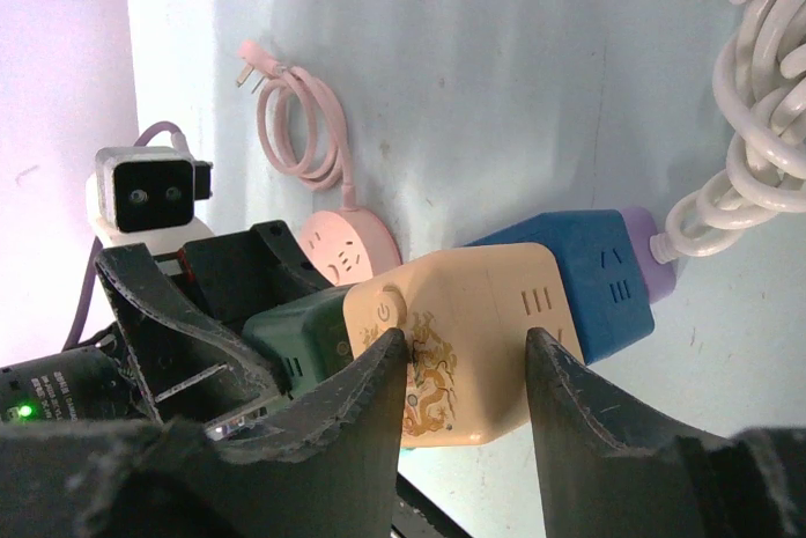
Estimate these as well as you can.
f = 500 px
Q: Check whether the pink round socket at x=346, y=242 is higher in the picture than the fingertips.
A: Yep.
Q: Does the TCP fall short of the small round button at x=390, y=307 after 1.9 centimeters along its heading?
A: Nope.
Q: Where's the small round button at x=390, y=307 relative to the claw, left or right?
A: Left.
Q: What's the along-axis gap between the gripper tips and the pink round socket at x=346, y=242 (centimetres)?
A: 17.2 centimeters.
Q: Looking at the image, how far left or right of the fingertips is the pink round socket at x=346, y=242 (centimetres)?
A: 8.8 centimeters left.
